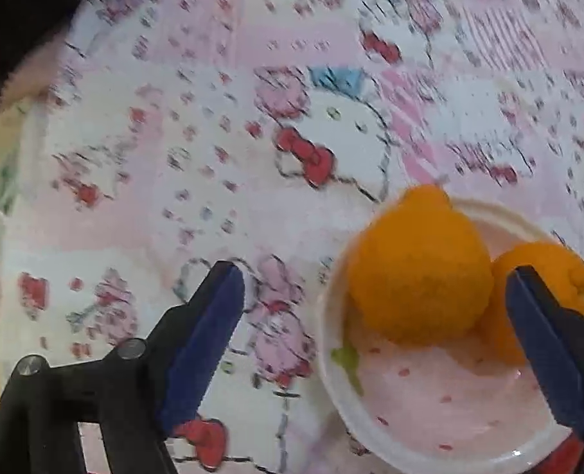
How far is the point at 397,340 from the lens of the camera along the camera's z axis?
0.702 ft

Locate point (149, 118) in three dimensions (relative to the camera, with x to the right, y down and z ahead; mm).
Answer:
(-117, -88, 294)

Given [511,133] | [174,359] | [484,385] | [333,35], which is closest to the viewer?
[174,359]

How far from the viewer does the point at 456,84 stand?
330mm

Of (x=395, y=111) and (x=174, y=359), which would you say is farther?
(x=395, y=111)

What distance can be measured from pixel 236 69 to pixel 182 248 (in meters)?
0.166

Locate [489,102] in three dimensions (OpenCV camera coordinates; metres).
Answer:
(0.183, -0.123, 0.320)

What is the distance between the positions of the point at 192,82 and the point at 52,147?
13.5 cm

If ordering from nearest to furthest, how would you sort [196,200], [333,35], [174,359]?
[174,359] → [196,200] → [333,35]

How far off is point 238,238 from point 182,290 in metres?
0.051

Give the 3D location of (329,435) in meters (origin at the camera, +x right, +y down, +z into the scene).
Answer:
(0.016, 0.119, 0.216)

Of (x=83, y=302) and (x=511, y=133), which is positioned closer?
(x=83, y=302)

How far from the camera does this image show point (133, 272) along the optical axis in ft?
0.826

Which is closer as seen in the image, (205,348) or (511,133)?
(205,348)

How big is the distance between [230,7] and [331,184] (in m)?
0.221

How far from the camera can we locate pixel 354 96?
1.041 ft

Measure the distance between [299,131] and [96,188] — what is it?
0.540 ft

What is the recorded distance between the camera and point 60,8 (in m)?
0.283

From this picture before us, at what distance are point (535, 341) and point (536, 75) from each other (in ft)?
1.212

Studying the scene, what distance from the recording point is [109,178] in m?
0.275

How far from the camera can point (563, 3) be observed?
0.374 meters

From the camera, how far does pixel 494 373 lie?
0.767ft

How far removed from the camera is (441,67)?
1.106ft
